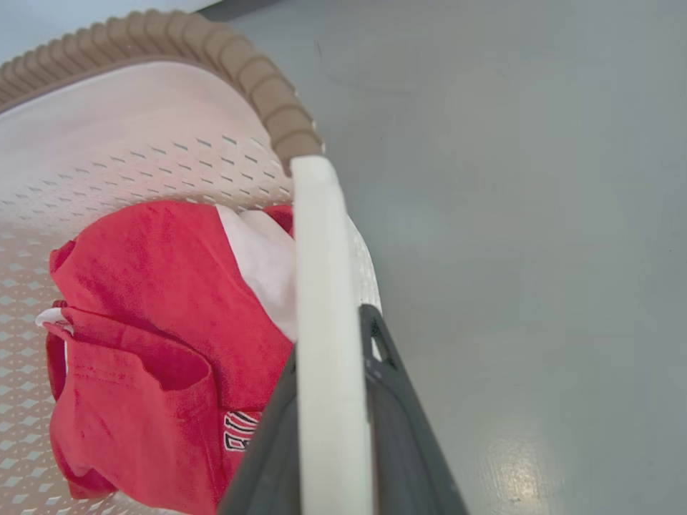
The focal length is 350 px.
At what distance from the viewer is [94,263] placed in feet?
0.551

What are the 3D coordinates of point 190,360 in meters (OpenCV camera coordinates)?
(-0.068, 0.047, 0.155)

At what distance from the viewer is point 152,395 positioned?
149mm

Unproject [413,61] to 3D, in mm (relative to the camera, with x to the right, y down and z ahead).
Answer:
(42, -115, 204)

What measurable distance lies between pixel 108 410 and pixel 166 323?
0.049 meters

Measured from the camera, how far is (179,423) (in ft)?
0.489

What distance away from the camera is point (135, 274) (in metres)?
0.167

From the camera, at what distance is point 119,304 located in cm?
16.4

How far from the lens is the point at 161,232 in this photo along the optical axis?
166 mm

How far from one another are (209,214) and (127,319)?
0.064m

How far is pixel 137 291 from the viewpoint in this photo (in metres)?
0.165

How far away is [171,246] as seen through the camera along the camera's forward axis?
0.540 feet

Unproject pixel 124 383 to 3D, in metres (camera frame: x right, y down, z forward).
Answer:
(-0.099, 0.057, 0.154)

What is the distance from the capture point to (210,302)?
0.521ft
